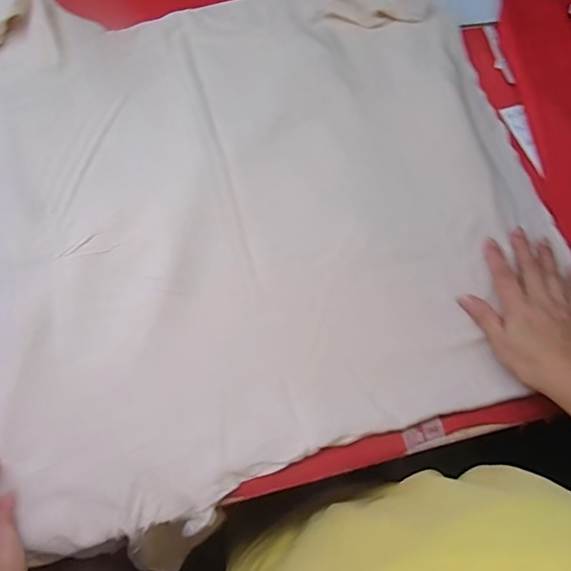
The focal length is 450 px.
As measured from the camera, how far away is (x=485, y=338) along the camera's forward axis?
458mm

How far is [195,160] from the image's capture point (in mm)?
468

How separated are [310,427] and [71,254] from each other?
28.1cm

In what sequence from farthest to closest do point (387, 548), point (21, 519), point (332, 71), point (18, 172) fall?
point (332, 71) > point (18, 172) > point (21, 519) > point (387, 548)

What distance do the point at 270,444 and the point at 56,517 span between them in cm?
19.0

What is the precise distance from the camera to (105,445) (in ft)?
1.316

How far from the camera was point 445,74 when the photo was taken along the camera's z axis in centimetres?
51.6

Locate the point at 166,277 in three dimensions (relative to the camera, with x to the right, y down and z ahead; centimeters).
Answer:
(-11.9, -0.9, 44.2)

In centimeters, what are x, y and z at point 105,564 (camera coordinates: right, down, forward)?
(-22.4, 34.2, 57.5)

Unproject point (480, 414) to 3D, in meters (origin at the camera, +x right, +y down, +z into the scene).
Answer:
(0.175, 0.115, 0.444)

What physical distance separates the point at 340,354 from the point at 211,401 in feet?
0.429

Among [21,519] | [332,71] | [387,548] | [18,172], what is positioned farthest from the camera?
[332,71]

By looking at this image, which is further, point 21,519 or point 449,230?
point 449,230

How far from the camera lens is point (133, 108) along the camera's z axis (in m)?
0.477

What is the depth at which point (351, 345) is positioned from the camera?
1.502 feet

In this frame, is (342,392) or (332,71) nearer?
(342,392)

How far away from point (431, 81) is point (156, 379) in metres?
0.438

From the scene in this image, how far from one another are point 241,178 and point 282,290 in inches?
4.93

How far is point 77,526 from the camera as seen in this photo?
0.388 meters

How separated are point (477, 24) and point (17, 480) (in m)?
0.686

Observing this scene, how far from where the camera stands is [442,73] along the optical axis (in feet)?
1.694

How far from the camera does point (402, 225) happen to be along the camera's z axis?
48.8 centimetres

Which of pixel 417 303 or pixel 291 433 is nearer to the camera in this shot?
pixel 291 433
